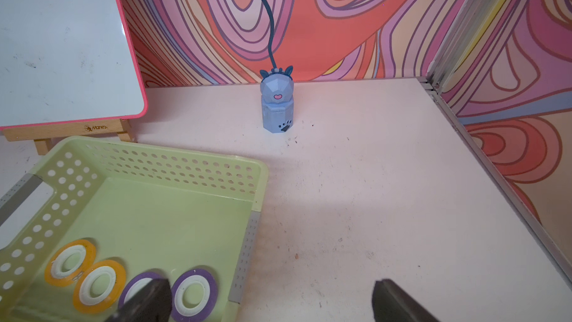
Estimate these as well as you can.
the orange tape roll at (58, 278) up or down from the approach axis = down
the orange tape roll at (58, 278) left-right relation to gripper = left
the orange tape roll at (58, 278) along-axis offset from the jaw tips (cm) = 11.4
